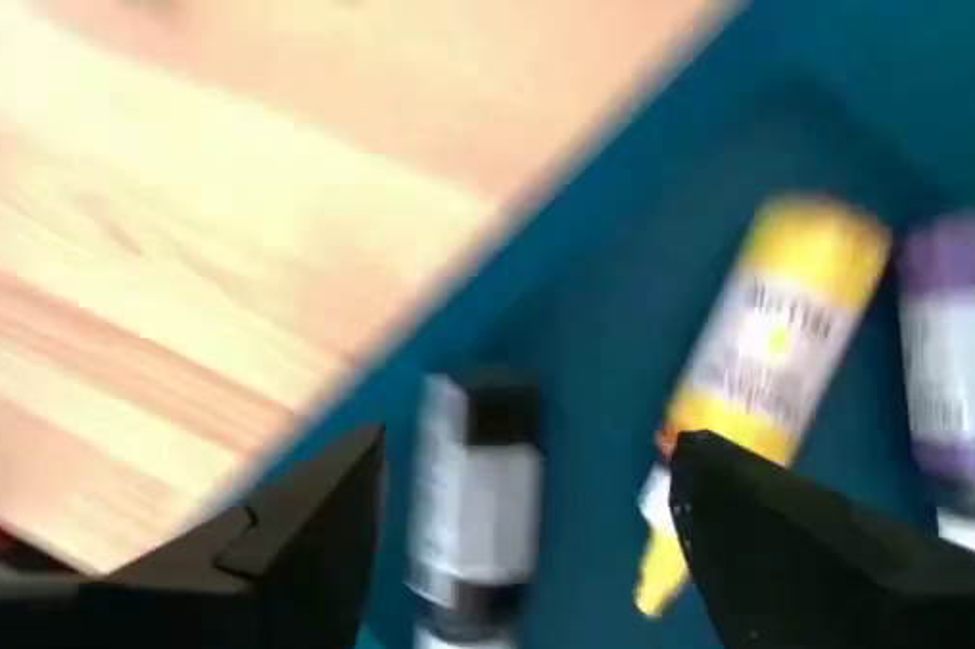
Input: Does the blue bin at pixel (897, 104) lie closer than 8 cm to the tips of the claw? True or false?
Output: False
Input: What lateral offset do the fingertips have to make up to be aligned with the yellow bottle?
Output: 7.7 cm to the right
Input: wrist cam says up or down from the gripper's centerline for the yellow bottle?
Output: Up
Input: Tell me how much farther the gripper must advance to line up with the yellow bottle.
Output: 6.6 cm
